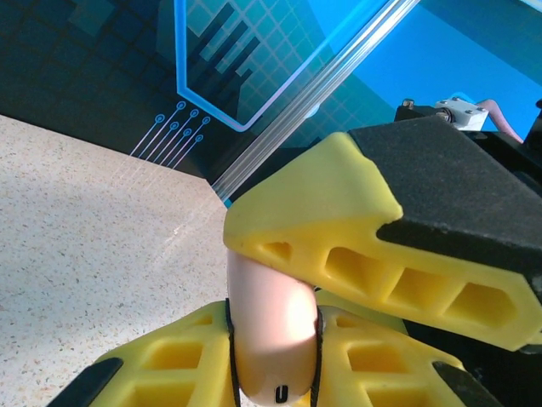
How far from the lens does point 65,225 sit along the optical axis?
348 millimetres

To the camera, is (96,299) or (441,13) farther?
(441,13)

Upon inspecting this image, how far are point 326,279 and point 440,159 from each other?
0.037 metres

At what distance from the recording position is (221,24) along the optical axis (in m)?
0.504

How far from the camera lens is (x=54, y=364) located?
240 millimetres

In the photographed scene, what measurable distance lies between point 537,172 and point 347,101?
0.697 m

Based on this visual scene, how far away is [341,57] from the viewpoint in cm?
72.3

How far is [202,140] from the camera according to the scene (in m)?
0.672

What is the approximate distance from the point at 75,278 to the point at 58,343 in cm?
7.0

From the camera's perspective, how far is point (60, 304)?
0.278 m

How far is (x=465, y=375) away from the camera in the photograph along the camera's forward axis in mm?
58

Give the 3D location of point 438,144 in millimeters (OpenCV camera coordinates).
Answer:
(40, -14, 79)

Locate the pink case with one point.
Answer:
(273,327)

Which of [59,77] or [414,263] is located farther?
[59,77]

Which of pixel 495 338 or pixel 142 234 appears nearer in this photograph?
pixel 495 338

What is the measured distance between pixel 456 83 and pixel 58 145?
0.703 m

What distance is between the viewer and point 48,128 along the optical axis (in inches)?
17.93

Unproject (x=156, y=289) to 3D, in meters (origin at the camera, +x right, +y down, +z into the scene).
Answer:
(-0.133, 0.099, 0.382)
